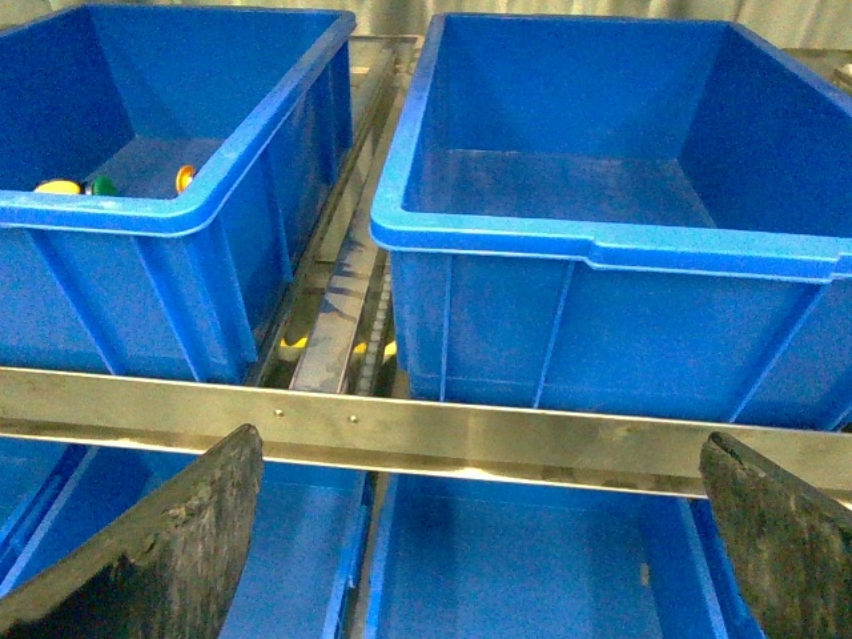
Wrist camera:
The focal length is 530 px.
whats the distance gripper tips -> the metal rail at (426, 426)
(Unit: centimetres) Just the number.

25.9

Check whether the box at (599, 240) lies right of the TCP. (yes/no)

yes

How much approach distance remains between the fingertips and the box at (599, 240), in centimetres? Just the number.

17.1

